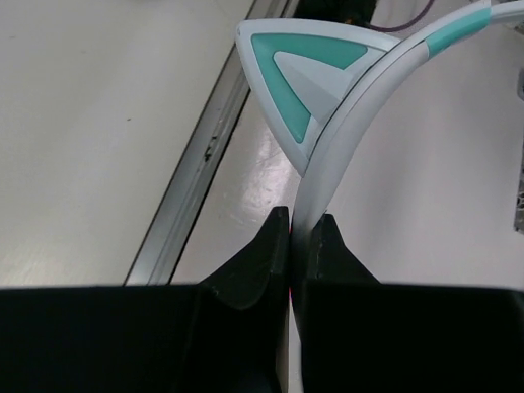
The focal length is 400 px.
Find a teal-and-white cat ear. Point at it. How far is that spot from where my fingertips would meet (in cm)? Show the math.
Where the fingertips would meet: at (305, 218), depth ≈ 14.9 cm
Teal-and-white cat ear: at (302, 64), depth ≈ 12.8 cm
Forward = object depth − fingertip depth = 12.8 − 14.9 = -2.1 cm
Right of the fingertips ≈ 0.0 cm
Down from the fingertips ≈ -5.2 cm
Distance = √(forward² + right² + down²) = √((-2.1)² + 0.0² + (-5.2)²) = 5.6 cm
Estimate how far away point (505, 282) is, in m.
0.66
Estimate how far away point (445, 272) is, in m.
0.60
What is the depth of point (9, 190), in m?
0.37
